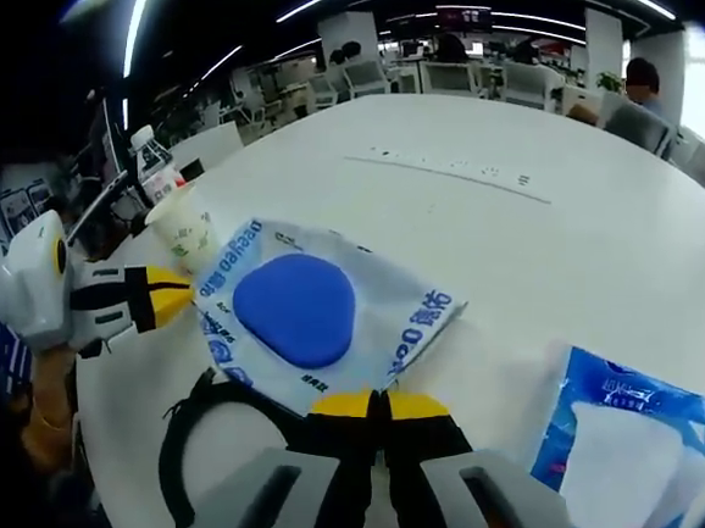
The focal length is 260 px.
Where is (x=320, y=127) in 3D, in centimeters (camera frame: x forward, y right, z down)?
(61.1, -9.0, -36.4)

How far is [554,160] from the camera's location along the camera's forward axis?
0.28 m

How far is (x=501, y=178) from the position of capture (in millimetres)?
262

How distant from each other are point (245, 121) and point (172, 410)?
4.87 meters

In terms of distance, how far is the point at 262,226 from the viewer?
23.8 centimetres

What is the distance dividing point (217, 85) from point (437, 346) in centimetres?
558.9

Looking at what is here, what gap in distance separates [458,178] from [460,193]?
37 mm

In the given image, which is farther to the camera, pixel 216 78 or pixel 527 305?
pixel 216 78

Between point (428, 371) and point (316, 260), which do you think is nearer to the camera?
point (428, 371)

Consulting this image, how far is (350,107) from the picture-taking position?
29.63 inches

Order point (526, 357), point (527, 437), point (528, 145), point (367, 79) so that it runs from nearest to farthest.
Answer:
1. point (527, 437)
2. point (526, 357)
3. point (528, 145)
4. point (367, 79)

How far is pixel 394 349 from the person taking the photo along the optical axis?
135 mm

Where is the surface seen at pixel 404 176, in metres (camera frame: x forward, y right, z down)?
(0.305, 0.064, -0.111)

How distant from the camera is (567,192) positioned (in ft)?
0.73

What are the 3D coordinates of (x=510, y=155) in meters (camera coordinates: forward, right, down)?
(0.305, 0.232, -0.166)

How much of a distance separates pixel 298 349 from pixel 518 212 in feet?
0.76

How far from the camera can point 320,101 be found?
296.7 cm

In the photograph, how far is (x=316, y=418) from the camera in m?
0.08

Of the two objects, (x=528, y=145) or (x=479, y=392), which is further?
(x=528, y=145)

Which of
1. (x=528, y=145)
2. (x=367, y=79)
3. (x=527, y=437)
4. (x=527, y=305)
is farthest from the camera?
(x=367, y=79)

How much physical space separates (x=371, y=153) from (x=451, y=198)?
0.619 feet

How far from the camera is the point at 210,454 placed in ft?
0.38

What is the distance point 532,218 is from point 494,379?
169mm
